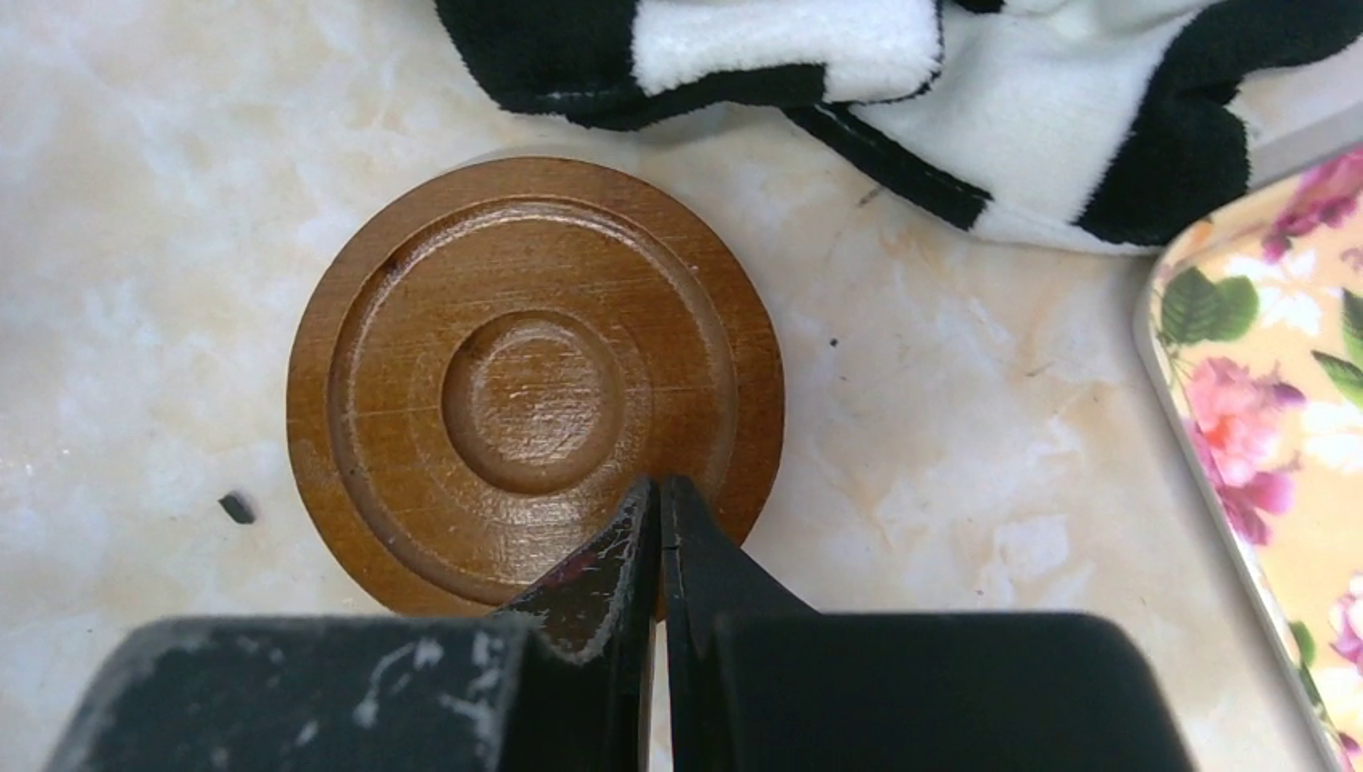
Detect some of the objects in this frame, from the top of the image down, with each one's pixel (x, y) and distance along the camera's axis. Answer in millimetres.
1. black and white cloth: [1103, 126], 131 mm
2. floral tray: [1249, 324], 157 mm
3. round brown wooden coaster: [481, 375], 156 mm

